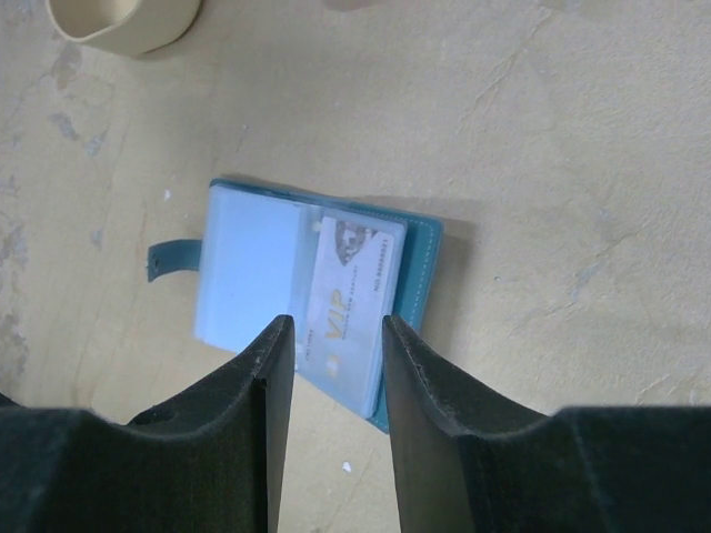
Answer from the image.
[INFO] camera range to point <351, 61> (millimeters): 256
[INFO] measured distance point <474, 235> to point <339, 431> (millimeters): 135
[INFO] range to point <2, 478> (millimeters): 30
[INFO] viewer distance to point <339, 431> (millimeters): 276
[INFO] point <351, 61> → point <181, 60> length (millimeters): 126
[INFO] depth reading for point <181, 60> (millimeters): 310
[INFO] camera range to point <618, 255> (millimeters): 206
